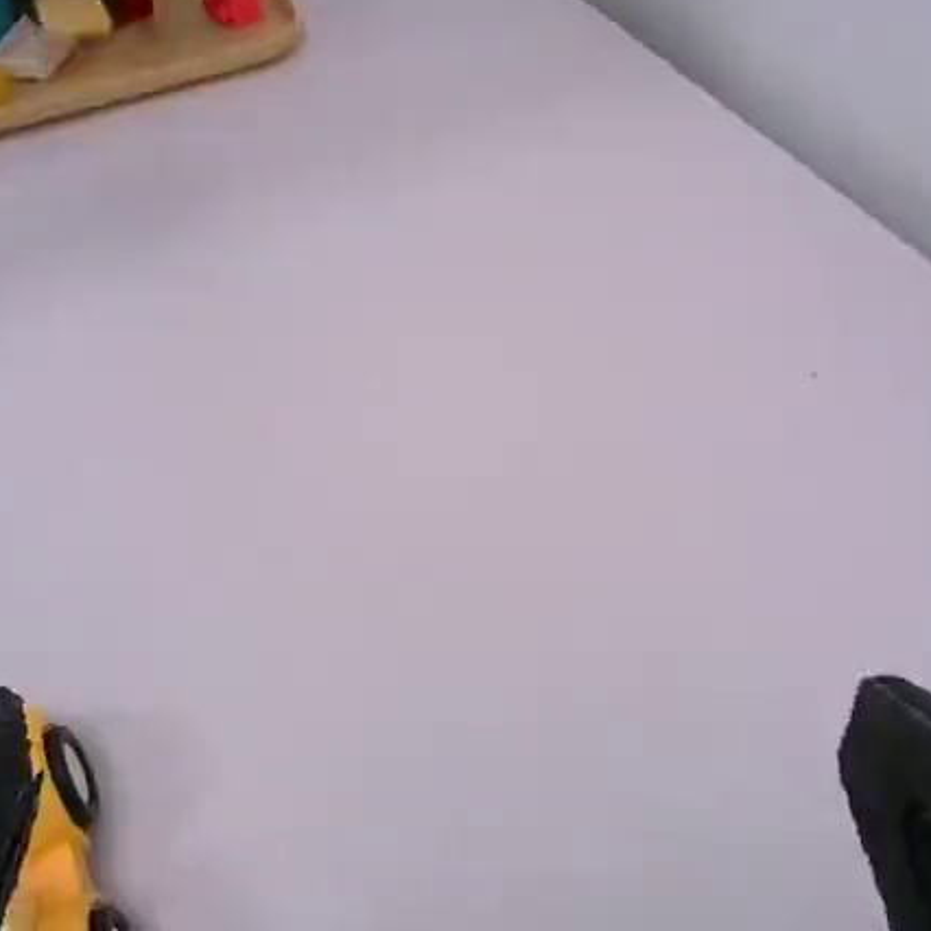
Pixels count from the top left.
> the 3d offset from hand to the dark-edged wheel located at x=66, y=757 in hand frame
To get to the dark-edged wheel located at x=66, y=757: 9.7 cm left, 10.3 cm down and 9.0 cm forward.
